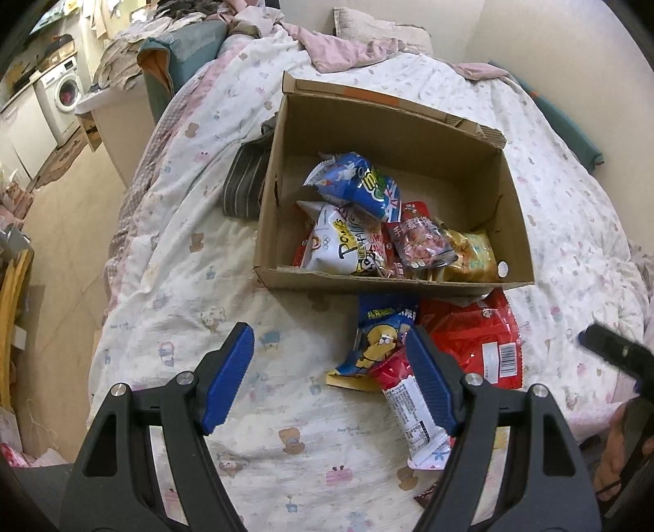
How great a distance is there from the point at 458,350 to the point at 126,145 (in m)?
0.96

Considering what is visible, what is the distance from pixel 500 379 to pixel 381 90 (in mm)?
667

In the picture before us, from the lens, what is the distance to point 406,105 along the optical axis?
36.9 cm

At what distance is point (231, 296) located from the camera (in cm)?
23.6

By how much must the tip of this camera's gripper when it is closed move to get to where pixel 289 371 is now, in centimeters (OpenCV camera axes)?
(-3.5, 6.3, 7.9)

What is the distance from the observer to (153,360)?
0.629 feet

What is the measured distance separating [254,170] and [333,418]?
0.921 ft

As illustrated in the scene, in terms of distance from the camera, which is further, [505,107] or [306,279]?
[505,107]

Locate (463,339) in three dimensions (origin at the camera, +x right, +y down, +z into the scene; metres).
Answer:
(0.120, 0.068, 0.194)

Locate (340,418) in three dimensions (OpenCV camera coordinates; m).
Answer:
(0.010, 0.138, 0.193)

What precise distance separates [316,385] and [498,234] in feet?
0.90

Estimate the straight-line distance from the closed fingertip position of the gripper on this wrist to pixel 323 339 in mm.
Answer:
106

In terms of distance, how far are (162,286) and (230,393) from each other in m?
0.21

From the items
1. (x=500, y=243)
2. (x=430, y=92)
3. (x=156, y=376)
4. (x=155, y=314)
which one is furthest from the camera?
(x=430, y=92)

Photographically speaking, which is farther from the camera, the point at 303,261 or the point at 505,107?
the point at 505,107

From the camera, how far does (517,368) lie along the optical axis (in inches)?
6.46

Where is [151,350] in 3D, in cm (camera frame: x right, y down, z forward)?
(-17.8, 8.9, 19.7)

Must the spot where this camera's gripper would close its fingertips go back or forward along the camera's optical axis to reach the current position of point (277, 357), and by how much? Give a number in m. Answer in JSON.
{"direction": "forward", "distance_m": 0.084}

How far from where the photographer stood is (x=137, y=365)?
0.606ft

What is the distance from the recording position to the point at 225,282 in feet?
0.80

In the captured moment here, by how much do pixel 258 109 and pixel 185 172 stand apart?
204 mm

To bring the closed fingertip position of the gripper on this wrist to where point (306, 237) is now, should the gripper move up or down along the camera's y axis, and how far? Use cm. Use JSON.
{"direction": "up", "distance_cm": 6.3}

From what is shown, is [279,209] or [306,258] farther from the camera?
[279,209]

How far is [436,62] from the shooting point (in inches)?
27.47

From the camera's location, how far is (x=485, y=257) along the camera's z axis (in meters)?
0.25

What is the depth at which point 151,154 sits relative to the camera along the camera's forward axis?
321 millimetres

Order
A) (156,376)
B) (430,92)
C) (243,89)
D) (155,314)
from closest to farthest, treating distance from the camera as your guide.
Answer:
(156,376)
(155,314)
(243,89)
(430,92)
